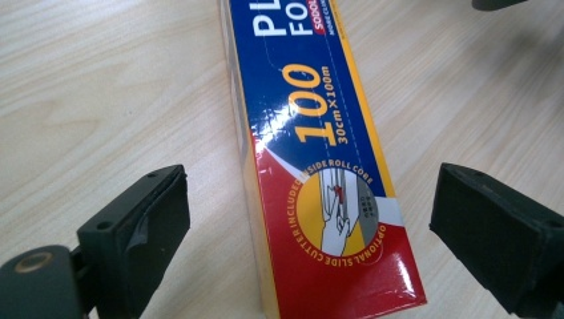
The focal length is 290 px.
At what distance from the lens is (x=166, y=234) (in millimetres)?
80

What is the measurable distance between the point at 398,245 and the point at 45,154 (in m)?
0.161

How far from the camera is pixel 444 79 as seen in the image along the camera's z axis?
0.709ft

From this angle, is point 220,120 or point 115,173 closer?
point 115,173

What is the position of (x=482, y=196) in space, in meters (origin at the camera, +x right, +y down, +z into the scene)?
(0.051, 0.009, 0.074)

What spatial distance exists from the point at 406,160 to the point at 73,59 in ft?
0.659

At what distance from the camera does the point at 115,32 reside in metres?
0.166

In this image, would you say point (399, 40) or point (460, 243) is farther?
point (399, 40)

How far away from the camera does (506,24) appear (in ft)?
0.843

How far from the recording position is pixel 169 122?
0.509 ft

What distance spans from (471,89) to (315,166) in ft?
0.593

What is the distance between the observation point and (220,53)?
0.177m

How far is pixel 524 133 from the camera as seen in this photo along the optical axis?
21.6 centimetres

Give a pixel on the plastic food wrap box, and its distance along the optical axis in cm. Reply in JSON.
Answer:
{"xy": [319, 165], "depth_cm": 10.9}

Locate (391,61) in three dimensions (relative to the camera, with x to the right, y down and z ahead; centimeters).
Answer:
(8.0, -7.1, 20.9)

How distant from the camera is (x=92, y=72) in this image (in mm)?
155
